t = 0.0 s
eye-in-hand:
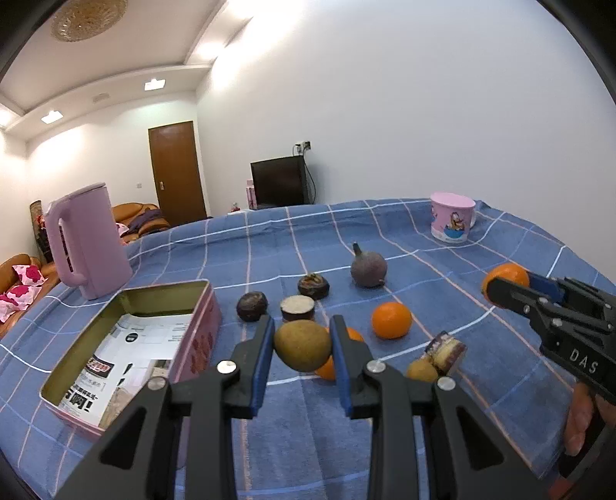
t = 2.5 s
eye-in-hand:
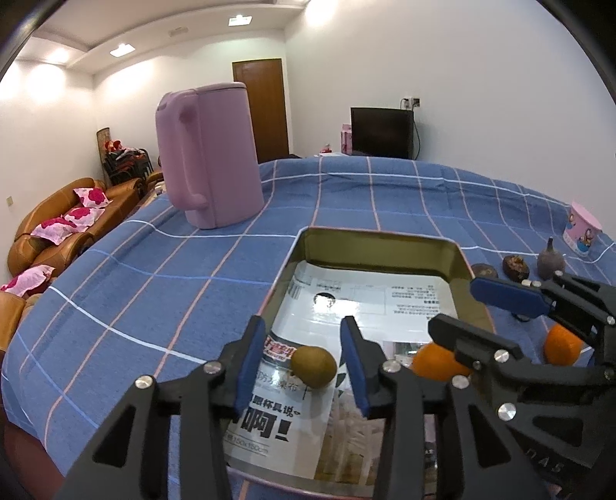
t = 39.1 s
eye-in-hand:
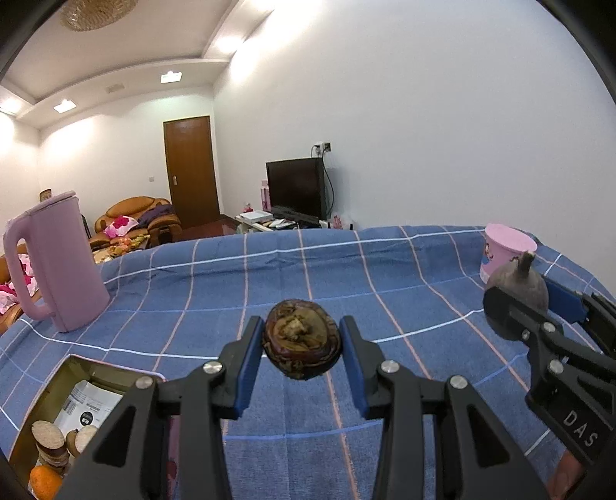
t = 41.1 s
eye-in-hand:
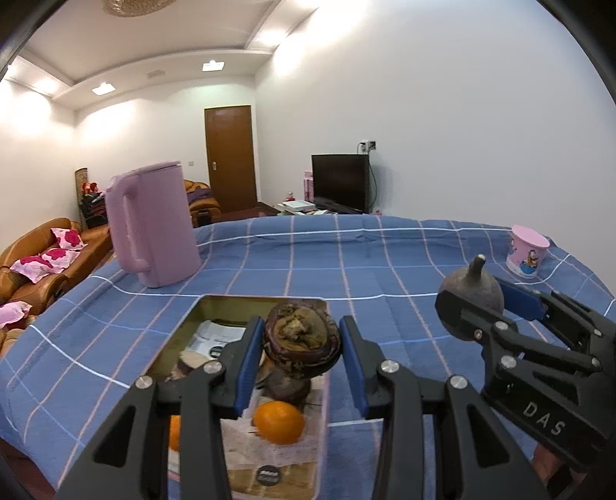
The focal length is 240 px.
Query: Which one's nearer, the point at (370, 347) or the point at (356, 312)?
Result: That's the point at (370, 347).
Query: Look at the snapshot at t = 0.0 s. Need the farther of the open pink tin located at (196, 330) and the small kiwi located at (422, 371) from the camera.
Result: It's the open pink tin.
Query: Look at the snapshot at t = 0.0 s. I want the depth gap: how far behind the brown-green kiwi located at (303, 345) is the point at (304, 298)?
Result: The point at (304, 298) is 14.0 cm farther back.
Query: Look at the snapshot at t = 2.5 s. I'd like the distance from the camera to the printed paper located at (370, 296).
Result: Estimated at 20.2 cm.
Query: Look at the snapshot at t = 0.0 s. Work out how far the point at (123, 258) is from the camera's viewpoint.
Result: Maybe 39.8 cm.
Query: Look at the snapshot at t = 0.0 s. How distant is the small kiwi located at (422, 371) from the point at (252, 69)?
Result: Around 276.3 cm, point to point.
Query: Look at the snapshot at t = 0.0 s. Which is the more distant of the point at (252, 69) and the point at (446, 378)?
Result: The point at (252, 69) sits farther back.
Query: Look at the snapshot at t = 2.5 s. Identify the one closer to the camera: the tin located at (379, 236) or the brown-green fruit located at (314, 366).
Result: Pretty sure it's the brown-green fruit.
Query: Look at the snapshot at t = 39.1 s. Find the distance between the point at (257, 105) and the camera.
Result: 217.7 cm from the camera.
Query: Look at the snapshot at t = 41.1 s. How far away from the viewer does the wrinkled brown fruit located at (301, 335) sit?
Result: 10.3 cm, roughly.
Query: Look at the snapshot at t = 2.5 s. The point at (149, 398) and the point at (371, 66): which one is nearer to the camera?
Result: The nearer one is the point at (149, 398).
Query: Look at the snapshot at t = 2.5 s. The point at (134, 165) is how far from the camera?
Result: Its depth is about 272.8 cm.
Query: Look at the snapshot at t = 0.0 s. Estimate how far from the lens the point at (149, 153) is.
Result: Maybe 321.5 cm.
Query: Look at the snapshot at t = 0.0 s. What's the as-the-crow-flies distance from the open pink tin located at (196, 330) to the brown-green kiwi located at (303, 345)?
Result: I'd say 13.0 cm.
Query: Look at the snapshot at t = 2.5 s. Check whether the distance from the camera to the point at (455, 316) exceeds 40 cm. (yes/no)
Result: no
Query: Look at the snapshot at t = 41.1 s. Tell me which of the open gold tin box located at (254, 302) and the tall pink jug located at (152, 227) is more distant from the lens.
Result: The tall pink jug, it's more distant.
